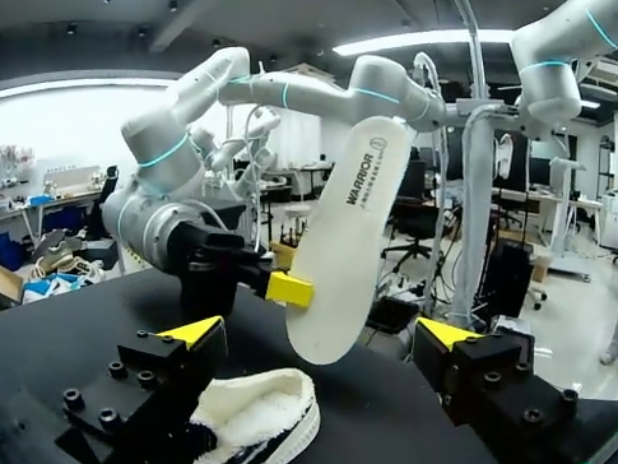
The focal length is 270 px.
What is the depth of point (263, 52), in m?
4.401
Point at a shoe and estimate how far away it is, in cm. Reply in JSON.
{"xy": [263, 418], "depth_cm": 21.0}
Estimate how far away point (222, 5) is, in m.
2.664
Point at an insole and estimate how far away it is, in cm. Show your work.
Pixel: (337, 258)
Edges: (307, 230), (380, 248)
Size in the image = √((380 − 307)² + (248 − 230)²) = 75 px
Physical size ≈ 7.1 cm
Depth = focal length × physical size / size in the image = 270 × 7.1 / 75 = 25.6 cm
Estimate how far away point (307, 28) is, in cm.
359.7
